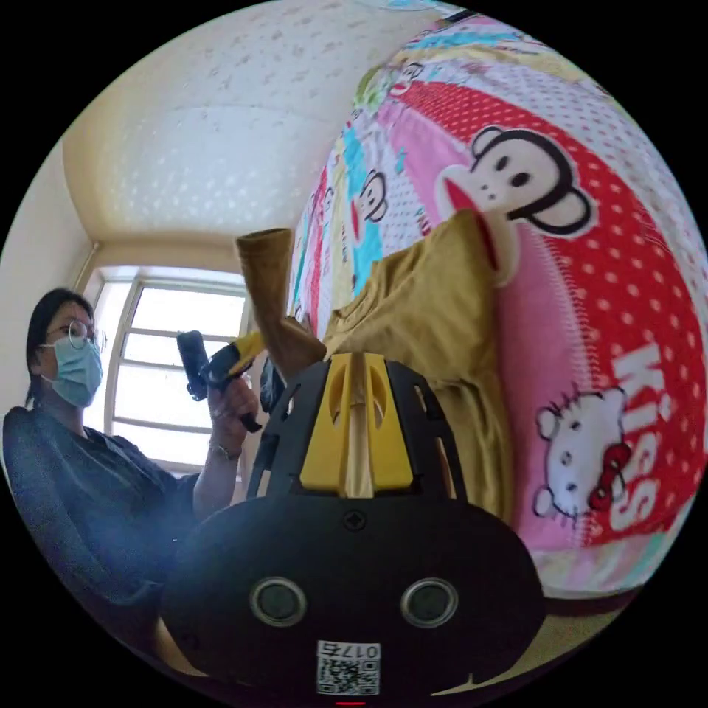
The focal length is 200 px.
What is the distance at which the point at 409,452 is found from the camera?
67mm

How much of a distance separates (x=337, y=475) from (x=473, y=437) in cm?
12.3

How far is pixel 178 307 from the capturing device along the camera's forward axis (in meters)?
1.392

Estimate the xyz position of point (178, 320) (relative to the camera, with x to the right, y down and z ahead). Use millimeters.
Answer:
(-1513, -348, 1379)

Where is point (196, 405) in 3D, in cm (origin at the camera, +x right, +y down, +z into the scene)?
(-123.5, 34.8, 131.7)

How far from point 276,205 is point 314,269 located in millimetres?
996

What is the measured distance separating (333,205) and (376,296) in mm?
534

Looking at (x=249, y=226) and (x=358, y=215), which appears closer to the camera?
(x=358, y=215)

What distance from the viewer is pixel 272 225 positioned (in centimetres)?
134.7

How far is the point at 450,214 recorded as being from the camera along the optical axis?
184 millimetres

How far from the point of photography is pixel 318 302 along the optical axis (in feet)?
1.979

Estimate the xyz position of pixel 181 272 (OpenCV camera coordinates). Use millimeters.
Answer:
(-1500, -764, 1312)

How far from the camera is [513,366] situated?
0.123 meters

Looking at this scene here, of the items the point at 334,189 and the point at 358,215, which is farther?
the point at 334,189

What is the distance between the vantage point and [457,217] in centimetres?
14.3

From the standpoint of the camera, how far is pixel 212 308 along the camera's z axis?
1539 millimetres

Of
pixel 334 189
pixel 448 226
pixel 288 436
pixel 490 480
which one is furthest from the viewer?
pixel 334 189

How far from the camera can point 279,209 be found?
121.0 cm

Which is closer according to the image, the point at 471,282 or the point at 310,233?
the point at 471,282

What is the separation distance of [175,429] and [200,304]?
3.545 ft

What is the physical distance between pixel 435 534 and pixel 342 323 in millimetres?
376

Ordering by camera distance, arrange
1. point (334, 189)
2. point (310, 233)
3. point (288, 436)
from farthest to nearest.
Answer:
1. point (310, 233)
2. point (334, 189)
3. point (288, 436)

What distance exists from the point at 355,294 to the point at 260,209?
142.9 centimetres
